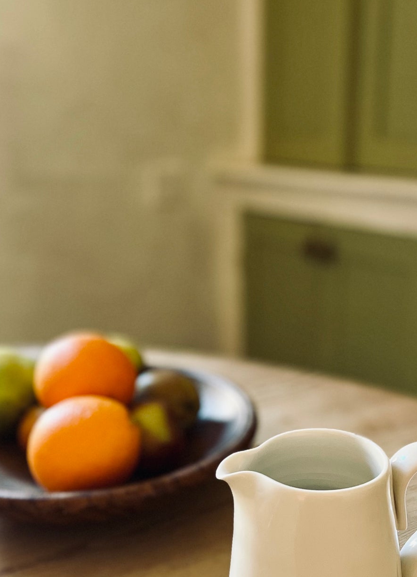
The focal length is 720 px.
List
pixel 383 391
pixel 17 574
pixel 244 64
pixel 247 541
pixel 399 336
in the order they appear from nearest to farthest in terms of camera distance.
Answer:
pixel 247 541 < pixel 17 574 < pixel 383 391 < pixel 399 336 < pixel 244 64

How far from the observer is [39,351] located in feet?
3.53

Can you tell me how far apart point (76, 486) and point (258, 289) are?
170cm

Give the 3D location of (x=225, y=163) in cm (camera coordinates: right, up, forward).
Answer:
(5, 39, 230)

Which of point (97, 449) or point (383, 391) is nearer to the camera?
point (97, 449)

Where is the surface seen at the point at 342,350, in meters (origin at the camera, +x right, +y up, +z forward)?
(0.38, -0.18, 2.03)

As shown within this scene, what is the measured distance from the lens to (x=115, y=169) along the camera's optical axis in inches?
82.2

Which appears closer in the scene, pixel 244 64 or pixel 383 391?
pixel 383 391

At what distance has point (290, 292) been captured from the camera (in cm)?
217

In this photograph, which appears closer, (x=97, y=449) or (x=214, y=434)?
(x=97, y=449)

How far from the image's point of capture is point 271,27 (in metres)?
2.22

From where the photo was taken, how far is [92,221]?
2.07m

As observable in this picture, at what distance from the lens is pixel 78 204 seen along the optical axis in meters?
2.03

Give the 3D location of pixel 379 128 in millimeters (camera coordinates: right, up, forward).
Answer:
(446, 416, 1909)

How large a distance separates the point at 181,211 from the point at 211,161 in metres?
0.19

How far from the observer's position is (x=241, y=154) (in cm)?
234

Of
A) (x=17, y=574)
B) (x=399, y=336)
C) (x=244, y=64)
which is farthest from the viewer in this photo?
(x=244, y=64)

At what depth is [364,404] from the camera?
2.99ft

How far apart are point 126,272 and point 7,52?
661mm

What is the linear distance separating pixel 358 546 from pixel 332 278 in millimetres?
1633

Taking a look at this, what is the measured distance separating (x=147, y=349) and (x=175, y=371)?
33 centimetres

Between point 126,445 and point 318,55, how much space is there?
5.38 feet

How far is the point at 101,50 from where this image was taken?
202cm
